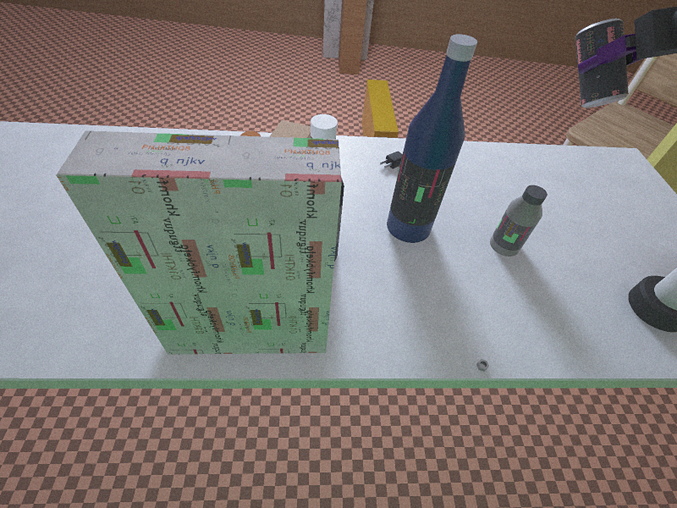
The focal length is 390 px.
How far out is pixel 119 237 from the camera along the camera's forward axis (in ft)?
1.053

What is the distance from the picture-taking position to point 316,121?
434 millimetres

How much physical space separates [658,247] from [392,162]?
487 mm

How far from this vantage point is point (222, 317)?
425 millimetres

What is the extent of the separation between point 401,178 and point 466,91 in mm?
2294

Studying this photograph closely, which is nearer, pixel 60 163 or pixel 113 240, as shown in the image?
pixel 113 240

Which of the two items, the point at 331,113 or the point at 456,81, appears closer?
the point at 456,81

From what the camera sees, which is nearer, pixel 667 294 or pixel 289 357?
pixel 289 357

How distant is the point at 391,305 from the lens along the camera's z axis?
55.9 centimetres

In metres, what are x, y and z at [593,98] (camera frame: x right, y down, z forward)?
(0.422, -0.257, 0.639)

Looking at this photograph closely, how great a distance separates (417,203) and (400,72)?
2.387 m

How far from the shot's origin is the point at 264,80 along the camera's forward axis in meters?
2.439

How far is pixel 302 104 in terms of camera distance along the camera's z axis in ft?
7.507

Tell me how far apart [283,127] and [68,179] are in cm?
53.6

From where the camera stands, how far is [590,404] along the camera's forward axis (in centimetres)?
124.1

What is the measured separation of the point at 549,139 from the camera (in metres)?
2.223

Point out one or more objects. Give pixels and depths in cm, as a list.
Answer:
- box (216, 234): 32.3 cm
- can (602, 76): 62.4 cm
- bottle (432, 149): 50.1 cm

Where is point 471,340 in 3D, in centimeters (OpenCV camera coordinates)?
(18.3, 11.9, 53.1)
